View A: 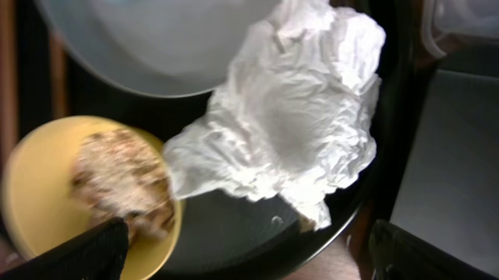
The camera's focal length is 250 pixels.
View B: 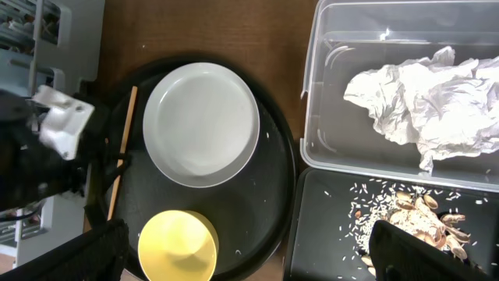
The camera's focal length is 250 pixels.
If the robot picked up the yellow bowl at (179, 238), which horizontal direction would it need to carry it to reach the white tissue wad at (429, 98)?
right
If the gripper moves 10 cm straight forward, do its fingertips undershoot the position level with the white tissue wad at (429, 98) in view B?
yes
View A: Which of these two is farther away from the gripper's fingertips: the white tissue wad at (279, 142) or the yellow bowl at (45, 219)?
the yellow bowl
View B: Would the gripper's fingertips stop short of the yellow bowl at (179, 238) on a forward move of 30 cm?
no
